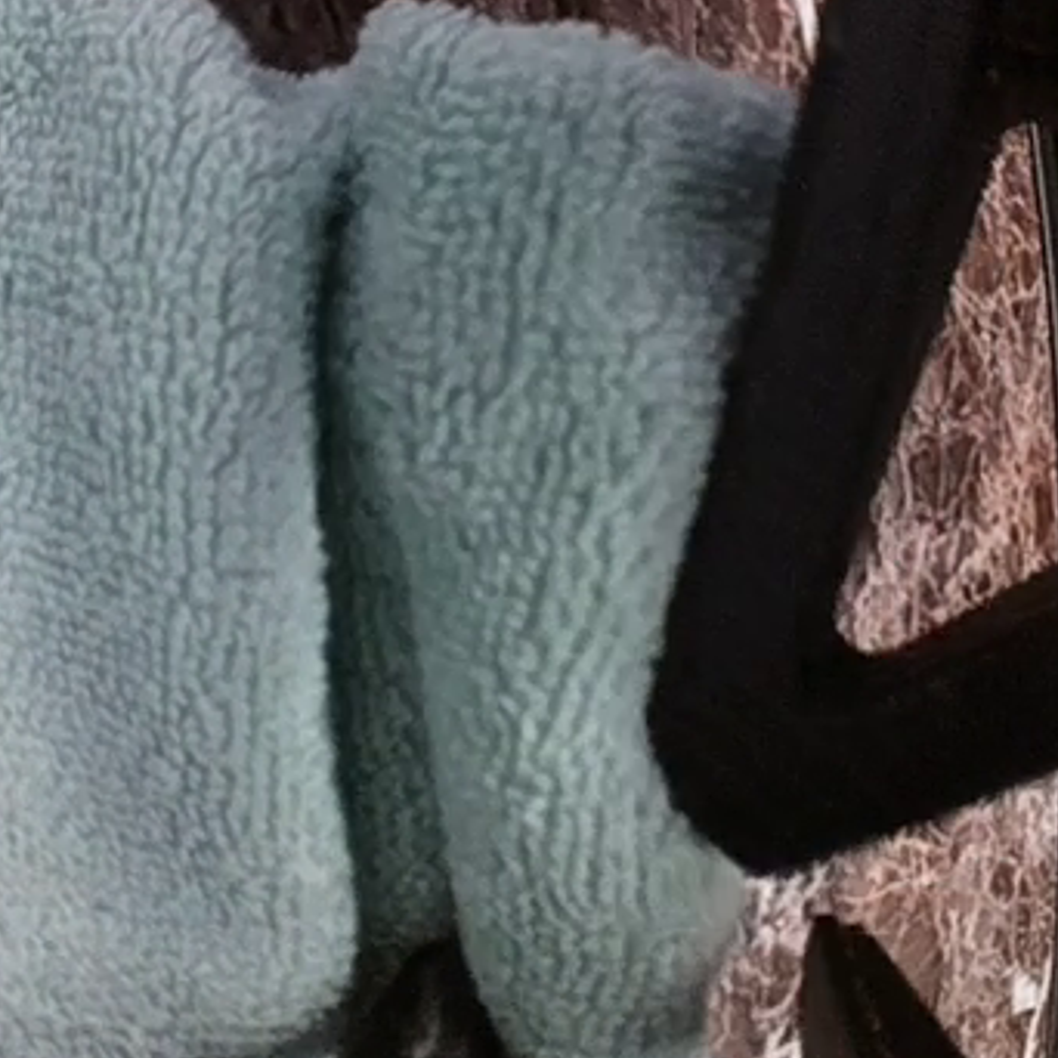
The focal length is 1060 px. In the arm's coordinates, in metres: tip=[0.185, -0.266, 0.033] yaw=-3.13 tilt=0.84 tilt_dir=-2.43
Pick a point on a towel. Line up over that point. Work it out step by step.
Towel: at (184, 440)
Going straight down, the gripper lands at: (544, 928)
Offset right in the image ~ -0.039 m
Offset up in the image ~ 0.051 m
Image right, in the arm's axes = (cos(yaw), sin(yaw)) = (cos(-3.13), sin(-3.13)) = (-1.000, -0.012)
Image up, in the arm's axes = (-sin(yaw), cos(yaw)) = (0.012, -1.000)
Move = offset right * image right + offset up * image up = -0.039 * (-1.000, -0.012) + 0.051 * (0.012, -1.000) = (0.040, -0.051) m
New position = tip + move = (0.185, -0.266) + (0.040, -0.051) = (0.225, -0.317) m
Distance to move = sqrt(0.040**2 + (-0.051)**2) = 0.065 m
Already lined up (within 0.02 m)? 0.065 >= 0.02, so no
